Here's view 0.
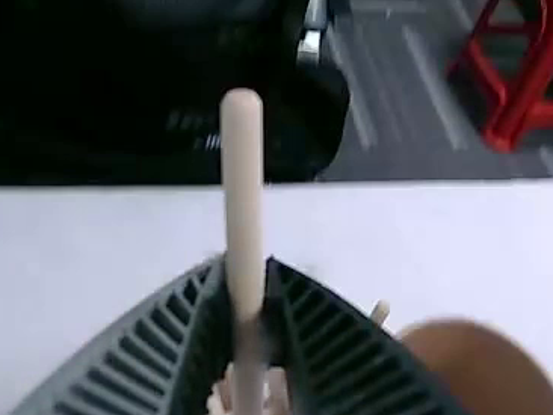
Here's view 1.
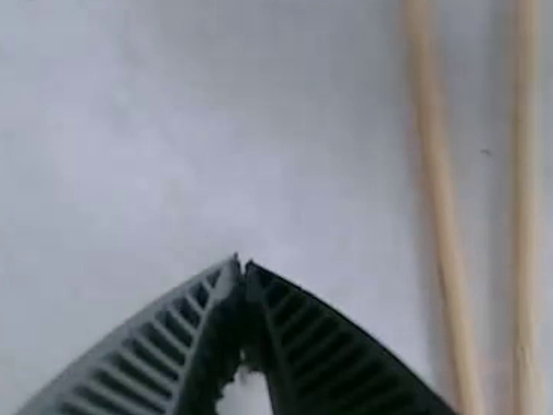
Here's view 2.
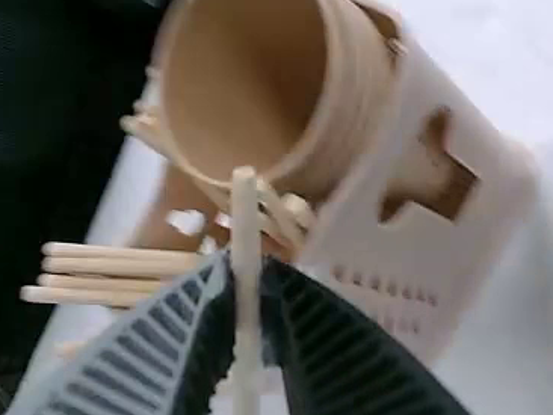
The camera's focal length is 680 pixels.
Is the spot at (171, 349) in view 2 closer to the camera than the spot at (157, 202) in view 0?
yep
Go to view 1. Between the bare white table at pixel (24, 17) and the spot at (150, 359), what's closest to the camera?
the spot at (150, 359)
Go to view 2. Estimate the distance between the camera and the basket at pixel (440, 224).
29.0 centimetres
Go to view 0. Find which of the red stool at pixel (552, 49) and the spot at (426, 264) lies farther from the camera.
the red stool at pixel (552, 49)
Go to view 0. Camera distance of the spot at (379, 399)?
9.6 centimetres
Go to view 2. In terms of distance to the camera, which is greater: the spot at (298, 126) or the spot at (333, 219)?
the spot at (298, 126)
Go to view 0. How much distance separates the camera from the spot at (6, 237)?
48.3 centimetres
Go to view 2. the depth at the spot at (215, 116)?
23.9 centimetres
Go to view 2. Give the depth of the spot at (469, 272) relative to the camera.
33.8 centimetres
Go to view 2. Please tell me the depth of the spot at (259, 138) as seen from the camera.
25.0 centimetres
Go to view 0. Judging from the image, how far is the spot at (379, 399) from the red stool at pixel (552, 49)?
175.1 centimetres
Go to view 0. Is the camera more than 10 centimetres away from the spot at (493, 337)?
yep
